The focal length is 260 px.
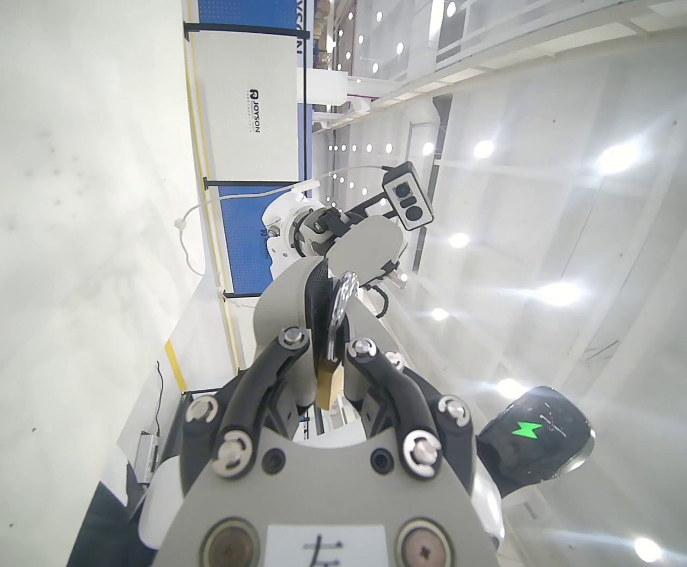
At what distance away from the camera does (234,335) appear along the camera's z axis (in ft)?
13.537

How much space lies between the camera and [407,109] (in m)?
8.677

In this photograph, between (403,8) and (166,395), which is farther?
(403,8)

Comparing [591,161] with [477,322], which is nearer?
[591,161]

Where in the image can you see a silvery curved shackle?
(341, 301)

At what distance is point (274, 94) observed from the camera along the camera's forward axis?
246.8cm

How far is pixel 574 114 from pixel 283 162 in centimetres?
593.3

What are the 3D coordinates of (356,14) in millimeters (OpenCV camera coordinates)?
(853, -10241, 9118)

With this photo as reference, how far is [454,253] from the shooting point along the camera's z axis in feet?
26.587

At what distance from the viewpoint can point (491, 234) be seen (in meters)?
7.157

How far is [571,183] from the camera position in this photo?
16.984 ft

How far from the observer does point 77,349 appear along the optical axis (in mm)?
234

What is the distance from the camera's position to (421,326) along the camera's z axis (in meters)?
8.953

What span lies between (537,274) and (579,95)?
380.9cm

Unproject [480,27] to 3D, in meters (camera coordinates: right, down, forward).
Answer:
(3.339, -5.860, 5.367)

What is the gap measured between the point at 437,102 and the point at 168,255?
1008.1 cm

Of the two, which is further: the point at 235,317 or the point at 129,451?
the point at 235,317

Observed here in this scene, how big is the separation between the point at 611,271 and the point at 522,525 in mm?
5772

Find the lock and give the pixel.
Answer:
(328, 385)
